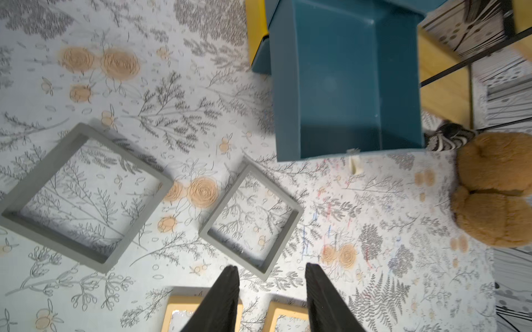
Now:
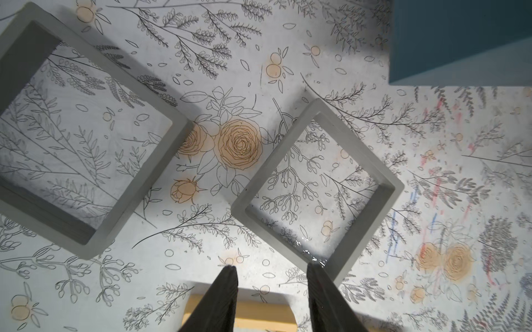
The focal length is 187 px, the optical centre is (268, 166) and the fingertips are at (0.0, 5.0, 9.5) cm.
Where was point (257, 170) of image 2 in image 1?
[215, 207]
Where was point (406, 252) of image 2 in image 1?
[314, 252]
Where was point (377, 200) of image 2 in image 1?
[291, 220]
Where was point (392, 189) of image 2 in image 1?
[297, 213]
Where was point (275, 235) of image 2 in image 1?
[229, 248]
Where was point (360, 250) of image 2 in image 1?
[280, 253]
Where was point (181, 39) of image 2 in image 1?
[167, 132]
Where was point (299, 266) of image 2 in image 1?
[246, 267]
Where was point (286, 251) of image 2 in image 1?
[236, 258]
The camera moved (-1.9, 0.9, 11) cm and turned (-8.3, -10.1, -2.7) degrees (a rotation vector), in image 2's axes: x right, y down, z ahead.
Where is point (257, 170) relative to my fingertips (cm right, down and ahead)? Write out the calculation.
In image 1: (215, 207)
Lens distortion: small
With the camera's turn undone = (215, 207) rotated by (8.3, 10.1, 2.7) degrees = (249, 177)
Disparity in x = 249 - 257 = -8 px, too small to triangulate
Depth ≈ 15.7 cm
Right of the camera = (x - centre x) × depth / focal length = (257 - 268) × 15.7 / 187 = -0.9 cm
Down from the camera = (y - centre y) × depth / focal length = (170 - 166) × 15.7 / 187 = 0.3 cm
Offset = (right, down, depth) - fingertips = (-0.9, 0.3, 15.7) - (0.0, 5.0, 9.5) = (-0.9, -4.7, 6.2) cm
Between the fingers? no
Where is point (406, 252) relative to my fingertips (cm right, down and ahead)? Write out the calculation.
In image 1: (314, 252)
Lens distortion: small
With the camera's turn undone = (314, 252) rotated by (8.3, 10.1, 2.7) degrees = (344, 228)
Disparity in x = 344 - 406 = -62 px
Pixels from centre = 344 - 268 = 76 px
Depth = (focal length × move right - pixels from centre × move ahead) / disparity = (187 × (-1.9) - 76 × 11) / (-62) = (-355.3 - 836) / (-62) = -1191.3 / (-62) = 19.2 cm
Right of the camera ≈ 14.2 cm
Down from the camera ≈ 8.3 cm
Offset = (right, down, depth) - fingertips = (14.2, 8.3, 19.2) - (0.0, 5.0, 9.5) = (14.2, 3.3, 9.7) cm
Between the fingers? no
